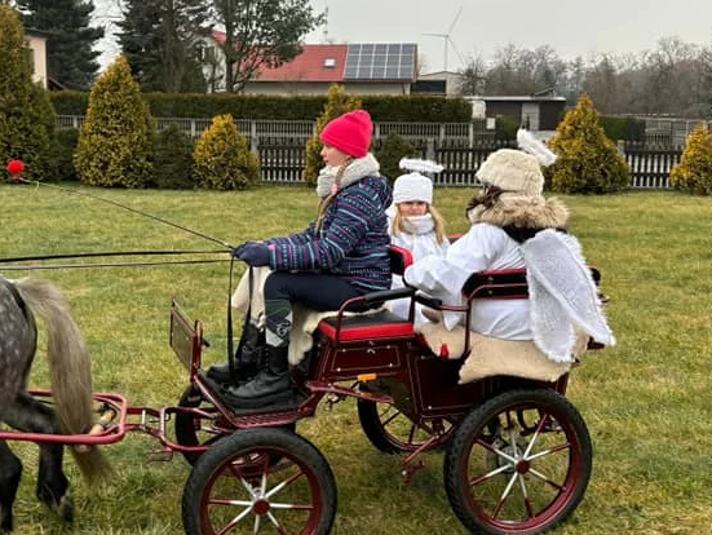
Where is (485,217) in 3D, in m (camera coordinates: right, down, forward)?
(0.55, -0.22, 3.59)

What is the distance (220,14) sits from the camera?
3499cm

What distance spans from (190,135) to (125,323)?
11643 millimetres

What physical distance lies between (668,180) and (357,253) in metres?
15.6

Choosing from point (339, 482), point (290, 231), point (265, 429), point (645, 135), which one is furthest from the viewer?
point (645, 135)

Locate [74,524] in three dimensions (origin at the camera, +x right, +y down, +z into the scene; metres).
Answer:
(-1.27, 1.15, 3.74)

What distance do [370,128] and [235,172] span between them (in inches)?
542

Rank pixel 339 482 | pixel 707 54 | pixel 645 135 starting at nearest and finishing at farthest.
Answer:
1. pixel 339 482
2. pixel 645 135
3. pixel 707 54

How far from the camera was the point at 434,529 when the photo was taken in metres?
3.86

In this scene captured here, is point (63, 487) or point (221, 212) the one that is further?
point (221, 212)

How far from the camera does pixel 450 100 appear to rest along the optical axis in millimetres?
28764

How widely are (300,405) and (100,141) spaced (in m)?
14.8

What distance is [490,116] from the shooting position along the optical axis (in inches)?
1582

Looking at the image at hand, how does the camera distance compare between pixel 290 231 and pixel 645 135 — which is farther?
pixel 645 135

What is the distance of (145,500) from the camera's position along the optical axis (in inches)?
158

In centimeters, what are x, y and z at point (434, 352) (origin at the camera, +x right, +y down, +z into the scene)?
(33, 36, 358)

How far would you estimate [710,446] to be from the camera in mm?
4780

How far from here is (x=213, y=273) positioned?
29.9ft

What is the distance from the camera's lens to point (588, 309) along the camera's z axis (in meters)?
3.61

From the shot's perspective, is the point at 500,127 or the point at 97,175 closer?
the point at 97,175

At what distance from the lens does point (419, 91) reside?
53.7m

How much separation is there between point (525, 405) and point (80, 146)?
1556cm

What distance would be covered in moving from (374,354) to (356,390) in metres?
0.21
